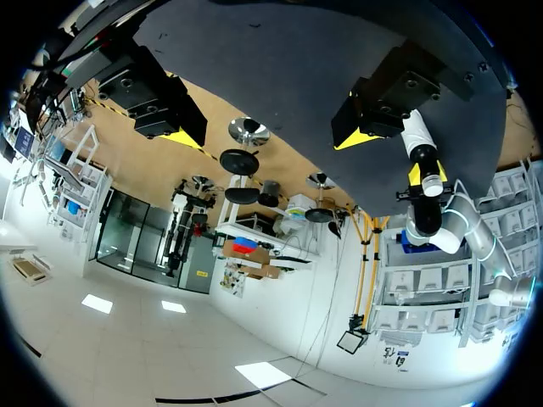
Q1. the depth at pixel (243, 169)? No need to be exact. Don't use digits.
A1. five feet

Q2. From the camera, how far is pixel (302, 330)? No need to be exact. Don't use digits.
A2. eight feet

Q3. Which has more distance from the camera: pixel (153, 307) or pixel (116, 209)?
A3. pixel (116, 209)

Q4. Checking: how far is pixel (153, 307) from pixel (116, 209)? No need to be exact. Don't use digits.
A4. ten feet

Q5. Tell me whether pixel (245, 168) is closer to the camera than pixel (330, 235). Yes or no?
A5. yes

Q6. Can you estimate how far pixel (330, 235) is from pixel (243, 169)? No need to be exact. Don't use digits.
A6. six feet

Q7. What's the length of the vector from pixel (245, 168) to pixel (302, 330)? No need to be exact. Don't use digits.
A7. nine feet

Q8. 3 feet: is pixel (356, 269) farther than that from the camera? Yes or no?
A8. yes

